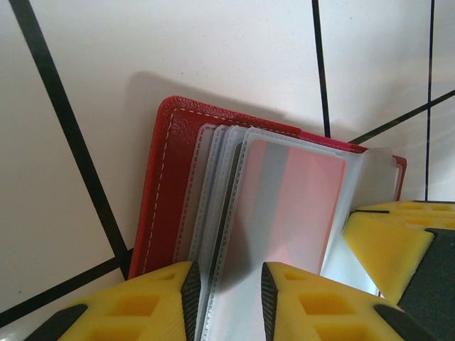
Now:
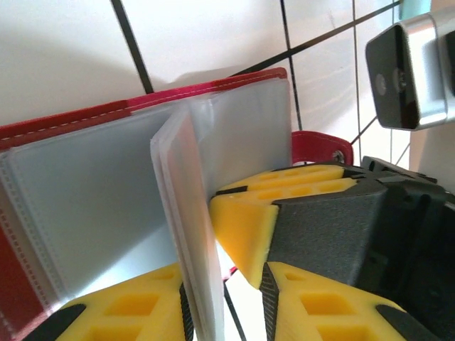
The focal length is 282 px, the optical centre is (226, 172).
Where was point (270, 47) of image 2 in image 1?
[415, 100]
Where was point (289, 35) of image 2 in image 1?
[431, 88]
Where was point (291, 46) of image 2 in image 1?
[431, 99]
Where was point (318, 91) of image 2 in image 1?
[447, 140]
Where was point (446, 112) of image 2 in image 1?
out of view
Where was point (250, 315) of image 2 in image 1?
out of view
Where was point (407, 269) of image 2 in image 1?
out of view
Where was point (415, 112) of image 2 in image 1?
out of view
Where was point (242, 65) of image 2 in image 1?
[392, 115]
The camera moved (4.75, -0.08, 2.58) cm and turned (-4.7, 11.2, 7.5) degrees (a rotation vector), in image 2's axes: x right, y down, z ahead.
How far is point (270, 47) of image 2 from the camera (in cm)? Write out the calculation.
Match in image 1: (415, 100)
Lens distortion: small
With the camera's turn undone = (415, 100) rotated by (4.7, -11.2, -7.5) degrees = (336, 64)
Parallax in x = 336 - 270 = 66 px
Pixels from centre = 336 - 226 = 110 px
Depth = (focal length * move right - pixels from centre * move ahead) / parallax = (282 * 4.75 - 110 * 2.58) / 66 = (1339.5 - 283.8) / 66 = 1055.7 / 66 = 16.0 cm
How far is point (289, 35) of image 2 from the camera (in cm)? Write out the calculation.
Match in image 1: (431, 88)
Lens distortion: small
With the camera's turn undone = (431, 88) rotated by (4.7, -11.2, -7.5) degrees = (348, 52)
Parallax in x = 348 - 289 = 59 px
Pixels from centre = 348 - 226 = 122 px
Depth = (focal length * move right - pixels from centre * move ahead) / parallax = (282 * 4.75 - 122 * 2.58) / 59 = (1339.5 - 314.76) / 59 = 1024.74 / 59 = 17.4 cm
